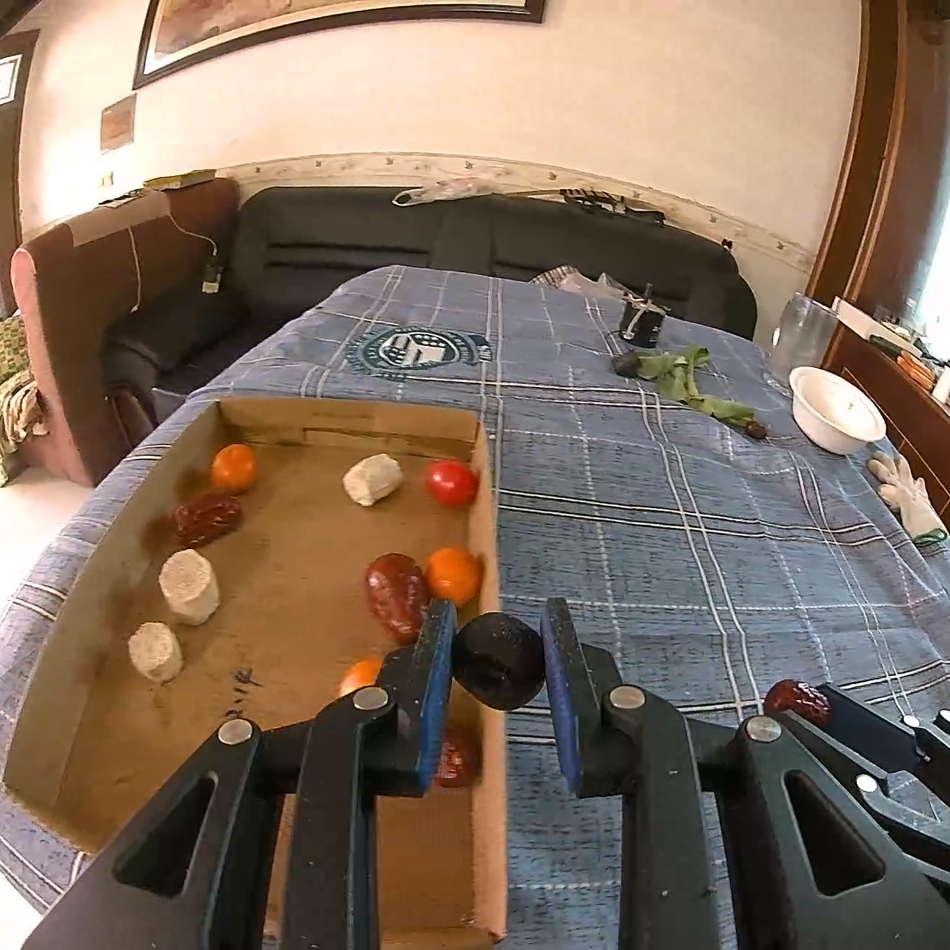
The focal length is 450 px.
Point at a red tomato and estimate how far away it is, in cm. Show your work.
Pixel: (449, 481)
Opposite edges: (451, 459), (451, 506)
Apparent span = 506 - 459 = 47 px
True span ≈ 2.9 cm
Distance = focal length · true span / apparent span = 450 · 2.9 / 47 = 27.8 cm
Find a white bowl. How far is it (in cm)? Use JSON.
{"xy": [860, 425], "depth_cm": 44.6}
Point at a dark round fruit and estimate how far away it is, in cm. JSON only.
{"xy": [498, 660], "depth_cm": 10.7}
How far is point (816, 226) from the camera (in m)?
1.18
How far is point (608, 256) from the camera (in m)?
1.23
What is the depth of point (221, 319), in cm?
119.0
